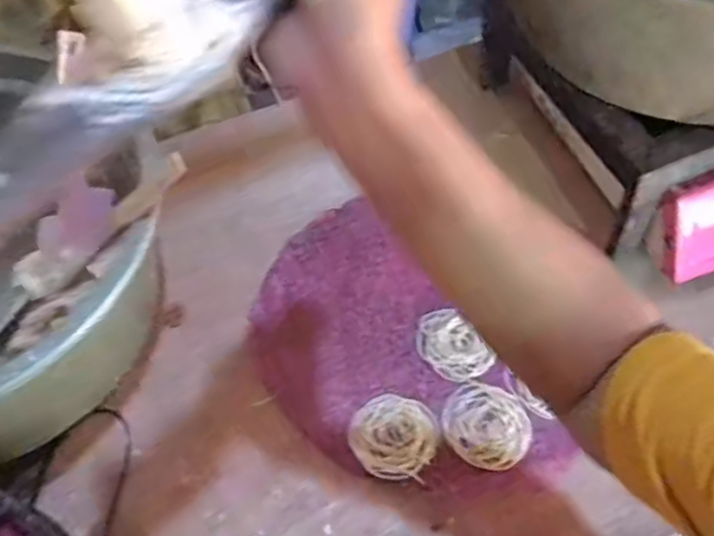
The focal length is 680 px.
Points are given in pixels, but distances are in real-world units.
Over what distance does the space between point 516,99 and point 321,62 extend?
22.13 inches

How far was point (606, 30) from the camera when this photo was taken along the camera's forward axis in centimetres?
54.5

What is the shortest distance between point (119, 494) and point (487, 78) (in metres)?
0.627

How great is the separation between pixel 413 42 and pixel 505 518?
71.1cm

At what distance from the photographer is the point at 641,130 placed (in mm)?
612

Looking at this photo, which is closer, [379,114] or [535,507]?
[379,114]

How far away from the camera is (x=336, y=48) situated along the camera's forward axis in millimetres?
313

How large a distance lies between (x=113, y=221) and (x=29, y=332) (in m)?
0.120

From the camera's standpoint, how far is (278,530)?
57.4cm

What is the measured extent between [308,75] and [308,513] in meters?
0.397

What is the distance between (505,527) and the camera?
0.570 metres

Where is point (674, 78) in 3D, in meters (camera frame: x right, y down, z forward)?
(0.258, -0.153, 0.541)

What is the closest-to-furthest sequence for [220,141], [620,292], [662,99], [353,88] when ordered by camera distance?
[353,88], [620,292], [662,99], [220,141]

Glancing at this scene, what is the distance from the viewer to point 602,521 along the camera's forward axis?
0.560 metres

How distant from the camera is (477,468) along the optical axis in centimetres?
59.5

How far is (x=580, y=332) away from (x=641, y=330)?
3.5 cm

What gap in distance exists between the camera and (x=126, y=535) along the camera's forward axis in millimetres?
581

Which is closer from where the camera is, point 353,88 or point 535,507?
point 353,88

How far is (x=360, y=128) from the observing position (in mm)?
323

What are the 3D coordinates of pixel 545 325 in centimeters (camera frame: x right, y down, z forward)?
(10.3, 3.1, 36.3)

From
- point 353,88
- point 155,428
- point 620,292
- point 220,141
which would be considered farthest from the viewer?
point 220,141

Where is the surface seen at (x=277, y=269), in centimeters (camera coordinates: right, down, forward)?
(-8.2, 0.2, 72.8)

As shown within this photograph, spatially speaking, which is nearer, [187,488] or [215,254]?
[187,488]
